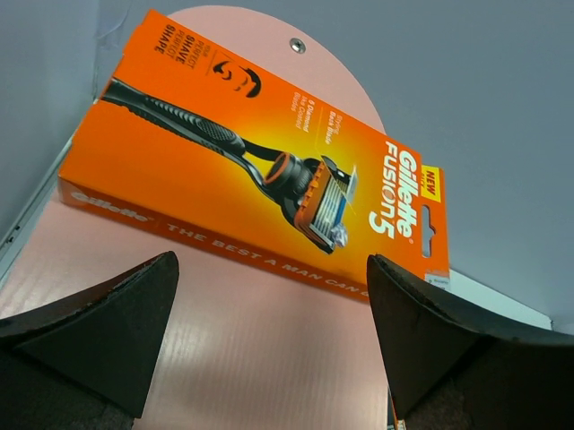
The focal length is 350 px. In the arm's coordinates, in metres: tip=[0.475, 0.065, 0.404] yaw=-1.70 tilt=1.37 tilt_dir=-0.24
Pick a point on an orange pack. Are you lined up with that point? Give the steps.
Orange pack: at (200, 150)
Where the gripper would land if it went straight down: (273, 259)
Gap right in the image ≈ -0.038 m
Gap up in the image ≈ 0.038 m
Image right, in the arm's axes = (cos(yaw), sin(yaw)) = (cos(-1.70), sin(-1.70)) = (-0.129, -0.992)
Image up, in the arm's axes = (-sin(yaw), cos(yaw)) = (0.992, -0.129)
Move = gap right × image right + gap up × image up = -0.038 × (-0.129, -0.992) + 0.038 × (0.992, -0.129) = (0.043, 0.033) m
Goal = tip + move = (0.475, 0.065) + (0.043, 0.033) = (0.518, 0.098) m
Length of the move = √(0.043² + 0.033²) = 0.054 m
Lined up (within 0.02 m)? 0.054 ≥ 0.02, so no
